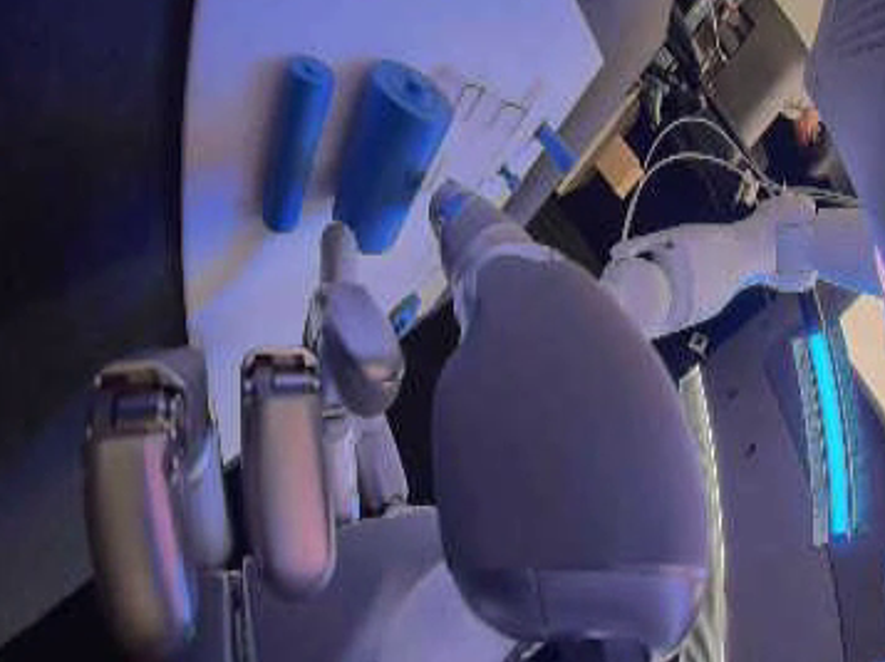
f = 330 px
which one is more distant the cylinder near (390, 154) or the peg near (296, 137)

The cylinder.

